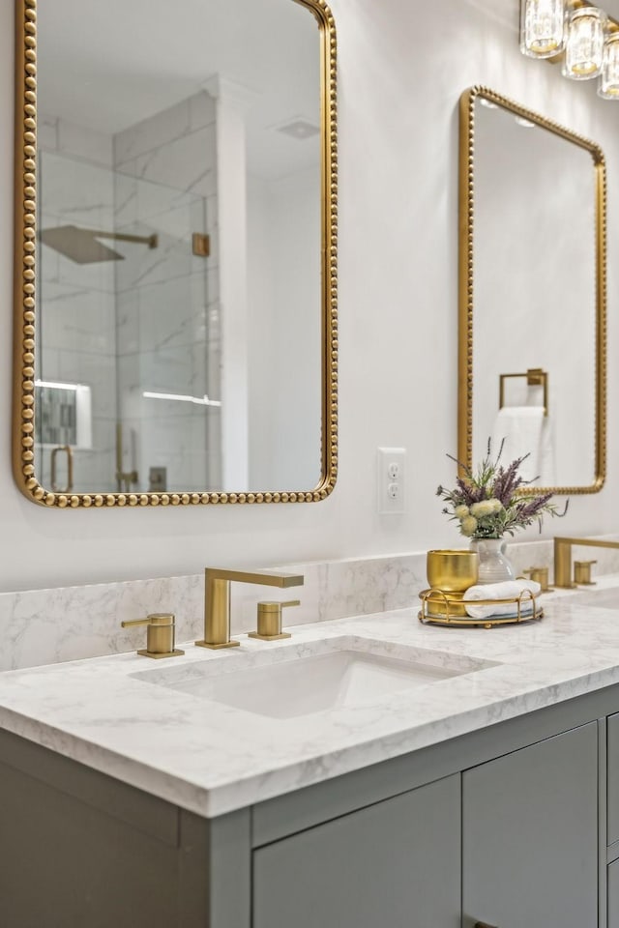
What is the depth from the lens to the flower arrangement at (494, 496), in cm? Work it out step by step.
Opposite edges: (489, 438), (554, 516)
Actual size parallel to the image plane ~ 18.4 cm
Apparent size = sqrt((554 - 489)**2 + (516 - 438)**2) = 102 px
Focal length ~ 890 px
Depth = focal length * actual size / apparent size = 890 * 18.4 / 102 = 160.5 cm
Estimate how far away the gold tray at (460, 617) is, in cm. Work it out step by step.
Opposite edges: (420, 608), (543, 613)
Actual size parallel to the image plane ~ 20.5 cm
Apparent size = sqrt((543 - 420)**2 + (613 - 608)**2) = 123 px
Depth = focal length * actual size / apparent size = 890 * 20.5 / 123 = 148.3 cm
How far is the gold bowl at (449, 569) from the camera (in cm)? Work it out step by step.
Opposite edges: (426, 571), (478, 571)
Actual size parallel to the image plane ~ 8.9 cm
Apparent size = 478 - 426 = 52 px
Depth = focal length * actual size / apparent size = 890 * 8.9 / 52 = 152.3 cm
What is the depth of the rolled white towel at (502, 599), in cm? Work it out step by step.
Opposite edges: (464, 602), (541, 592)
Actual size parallel to the image plane ~ 12.9 cm
Apparent size = sqrt((541 - 464)**2 + (602 - 592)**2) = 78 px
Depth = focal length * actual size / apparent size = 890 * 12.9 / 78 = 147.2 cm
